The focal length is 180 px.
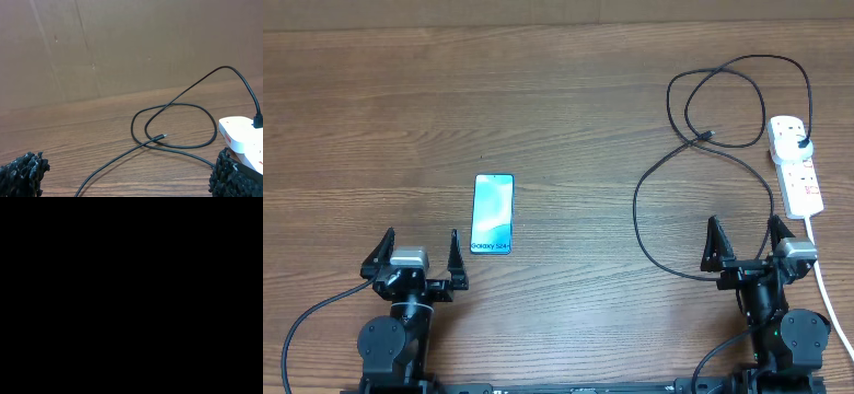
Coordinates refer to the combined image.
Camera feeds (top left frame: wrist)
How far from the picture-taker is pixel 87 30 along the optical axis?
1.833 ft

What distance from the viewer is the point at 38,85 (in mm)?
651

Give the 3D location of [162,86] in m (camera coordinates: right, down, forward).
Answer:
(0.108, -0.043, 0.621)

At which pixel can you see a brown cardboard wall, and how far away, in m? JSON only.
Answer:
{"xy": [120, 44], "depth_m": 0.569}

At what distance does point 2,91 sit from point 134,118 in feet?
1.789

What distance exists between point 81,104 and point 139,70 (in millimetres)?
237

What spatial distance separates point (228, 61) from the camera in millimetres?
570

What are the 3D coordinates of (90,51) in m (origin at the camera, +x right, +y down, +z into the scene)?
(-0.135, -0.157, 0.585)

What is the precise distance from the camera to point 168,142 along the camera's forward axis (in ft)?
1.214

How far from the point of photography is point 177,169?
306 mm

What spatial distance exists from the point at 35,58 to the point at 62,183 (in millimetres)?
460

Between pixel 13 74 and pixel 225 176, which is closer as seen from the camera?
pixel 225 176

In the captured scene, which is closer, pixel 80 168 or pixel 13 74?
pixel 80 168

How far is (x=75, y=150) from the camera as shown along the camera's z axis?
401mm

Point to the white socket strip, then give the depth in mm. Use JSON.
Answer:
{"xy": [254, 143], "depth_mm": 267}

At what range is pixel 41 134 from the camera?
0.492 meters

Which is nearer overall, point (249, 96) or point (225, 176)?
point (225, 176)

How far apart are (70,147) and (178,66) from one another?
41.0cm

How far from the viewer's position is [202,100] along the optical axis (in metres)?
0.499
